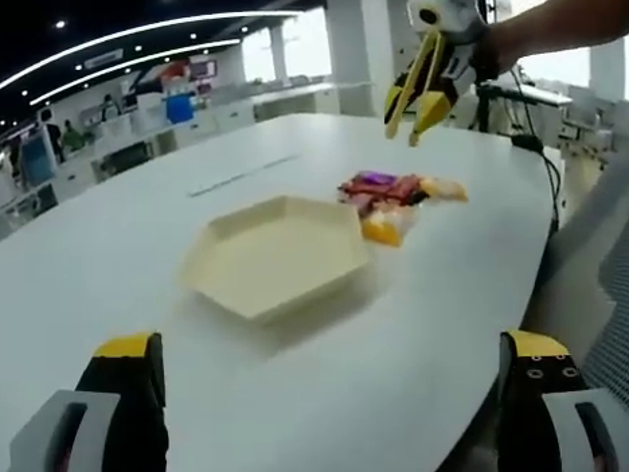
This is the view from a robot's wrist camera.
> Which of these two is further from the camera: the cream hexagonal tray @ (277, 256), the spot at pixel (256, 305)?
The cream hexagonal tray @ (277, 256).
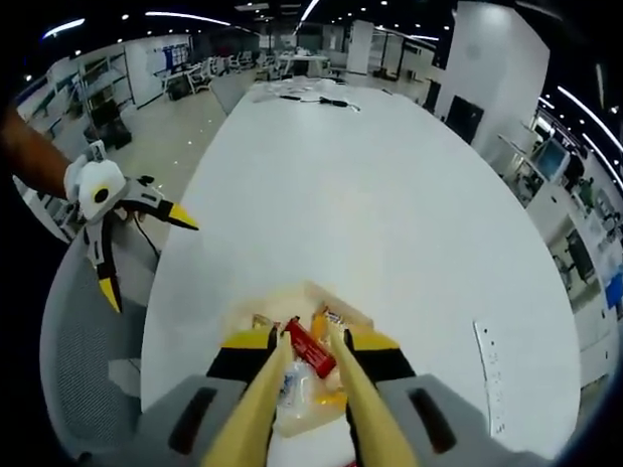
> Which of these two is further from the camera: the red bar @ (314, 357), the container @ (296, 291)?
The container.
